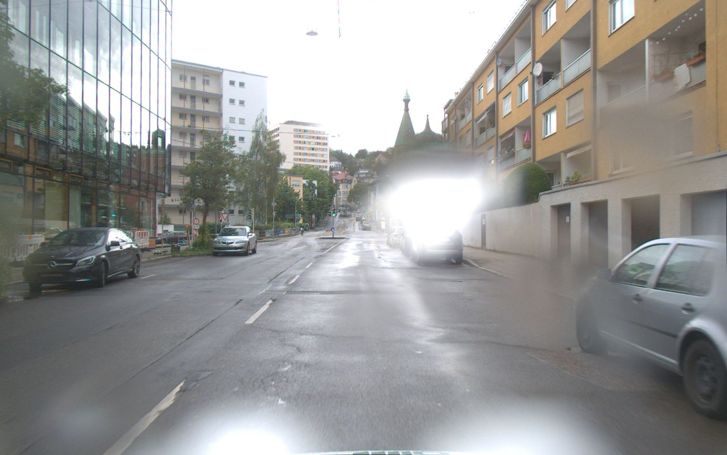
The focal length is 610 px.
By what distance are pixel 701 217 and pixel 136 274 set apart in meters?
15.0

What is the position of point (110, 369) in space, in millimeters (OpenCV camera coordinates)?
(-2864, 1532, 6757)

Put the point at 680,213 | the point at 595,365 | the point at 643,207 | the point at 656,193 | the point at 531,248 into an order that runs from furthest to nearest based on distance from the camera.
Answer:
the point at 531,248 > the point at 643,207 > the point at 656,193 > the point at 680,213 > the point at 595,365

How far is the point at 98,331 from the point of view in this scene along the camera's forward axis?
30.4ft

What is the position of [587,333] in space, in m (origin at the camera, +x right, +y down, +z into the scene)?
(2.77, 1.32, 7.76)

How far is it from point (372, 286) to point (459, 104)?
1955 inches

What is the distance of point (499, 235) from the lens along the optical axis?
105 ft

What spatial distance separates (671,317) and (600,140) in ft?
74.7

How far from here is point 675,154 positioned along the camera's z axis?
72.8 feet

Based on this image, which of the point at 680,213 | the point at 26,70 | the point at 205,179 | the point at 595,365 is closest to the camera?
the point at 595,365

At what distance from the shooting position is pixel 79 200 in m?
29.9

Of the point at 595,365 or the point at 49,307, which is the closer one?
the point at 595,365

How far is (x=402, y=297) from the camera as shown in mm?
13181

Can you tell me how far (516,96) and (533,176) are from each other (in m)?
11.5

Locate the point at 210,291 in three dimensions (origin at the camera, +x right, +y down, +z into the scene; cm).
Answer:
(-372, 151, 1434)

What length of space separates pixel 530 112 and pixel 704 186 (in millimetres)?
24878

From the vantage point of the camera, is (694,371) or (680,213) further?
(680,213)

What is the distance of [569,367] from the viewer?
703 cm

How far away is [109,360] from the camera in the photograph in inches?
283

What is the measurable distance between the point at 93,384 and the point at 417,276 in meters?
13.3

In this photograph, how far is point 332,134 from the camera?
55.4 meters

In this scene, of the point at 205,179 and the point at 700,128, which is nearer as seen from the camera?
the point at 700,128

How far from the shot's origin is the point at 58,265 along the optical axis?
568 inches
